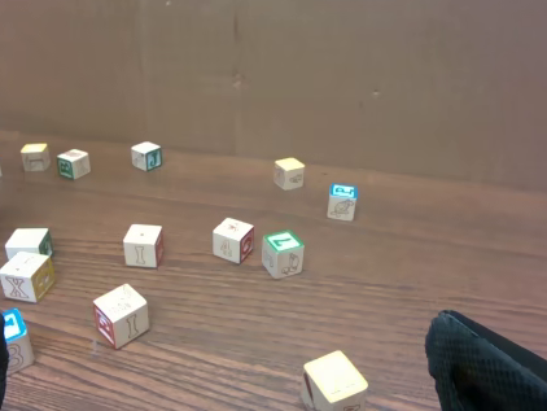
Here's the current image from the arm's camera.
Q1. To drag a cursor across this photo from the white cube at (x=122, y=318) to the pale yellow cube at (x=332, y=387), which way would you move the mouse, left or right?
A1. right

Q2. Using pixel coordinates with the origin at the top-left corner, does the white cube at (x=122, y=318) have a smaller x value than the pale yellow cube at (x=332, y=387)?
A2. yes

